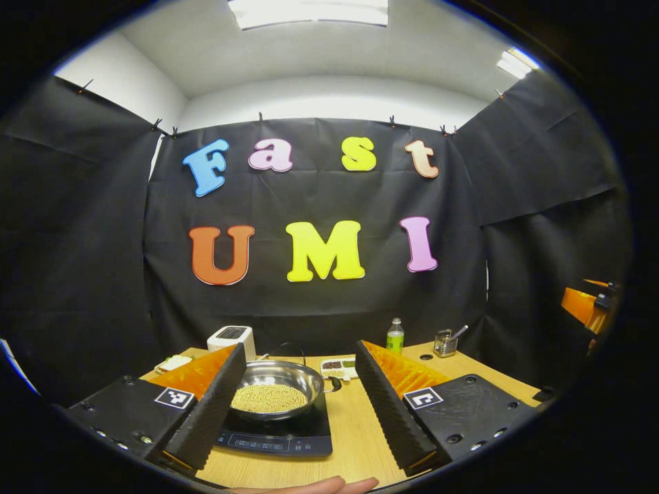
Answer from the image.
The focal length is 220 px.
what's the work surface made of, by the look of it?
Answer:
It looks like a light wood or wood-grain tabletop.
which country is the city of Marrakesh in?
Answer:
Morocco
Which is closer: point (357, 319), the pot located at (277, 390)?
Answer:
The pot located at (277, 390).
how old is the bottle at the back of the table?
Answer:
Can't tell its age from a photo.
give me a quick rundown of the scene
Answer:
A two-fingered gripper with orange and black jaws is facing a table with a pan of small pale beans or grains on a black cooktop. A white appliance, a bottle and a few small containers sit toward the back. Behind it all, black cloth is hung with big colorful letters spelling "Fast UMI".
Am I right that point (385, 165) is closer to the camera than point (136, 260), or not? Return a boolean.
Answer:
False
